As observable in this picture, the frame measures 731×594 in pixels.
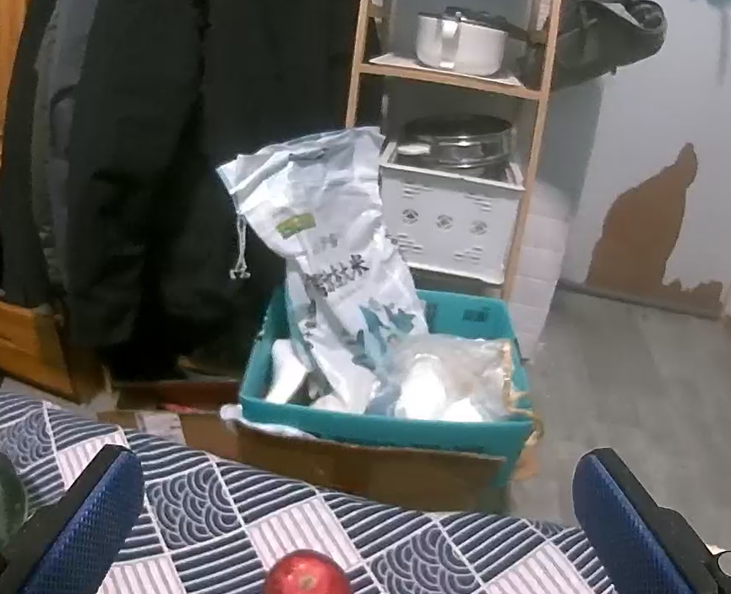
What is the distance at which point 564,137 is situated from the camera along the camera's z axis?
3.398ft

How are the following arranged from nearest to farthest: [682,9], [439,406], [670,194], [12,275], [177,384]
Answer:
1. [439,406]
2. [12,275]
3. [177,384]
4. [682,9]
5. [670,194]

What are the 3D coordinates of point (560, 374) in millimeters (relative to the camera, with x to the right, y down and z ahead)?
(513, 202, 1296)

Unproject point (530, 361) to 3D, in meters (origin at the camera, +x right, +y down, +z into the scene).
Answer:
(0.440, 0.170, 1.340)

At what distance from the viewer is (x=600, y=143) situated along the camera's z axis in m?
1.447

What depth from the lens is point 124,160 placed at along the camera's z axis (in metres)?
0.584

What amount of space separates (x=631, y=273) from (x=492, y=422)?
1301 millimetres

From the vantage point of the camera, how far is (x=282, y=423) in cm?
59.5

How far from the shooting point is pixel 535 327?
126.6cm

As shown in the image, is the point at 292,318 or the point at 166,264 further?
the point at 166,264

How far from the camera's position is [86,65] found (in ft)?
1.816

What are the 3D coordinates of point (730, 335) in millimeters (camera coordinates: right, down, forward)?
(1297, 128, 1523)

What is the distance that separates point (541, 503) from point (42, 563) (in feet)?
3.332

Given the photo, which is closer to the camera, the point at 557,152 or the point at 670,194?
the point at 557,152

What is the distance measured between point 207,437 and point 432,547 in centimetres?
50.7

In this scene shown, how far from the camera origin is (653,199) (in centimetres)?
148.8

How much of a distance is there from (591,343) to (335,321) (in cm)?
105.0

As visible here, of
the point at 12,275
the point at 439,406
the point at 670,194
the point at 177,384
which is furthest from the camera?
the point at 670,194

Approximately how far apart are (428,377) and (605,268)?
4.139 ft

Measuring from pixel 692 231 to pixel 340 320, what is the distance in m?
1.452

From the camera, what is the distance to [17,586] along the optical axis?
0.059 metres

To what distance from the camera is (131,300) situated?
69.5cm

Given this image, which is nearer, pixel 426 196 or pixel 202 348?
pixel 426 196
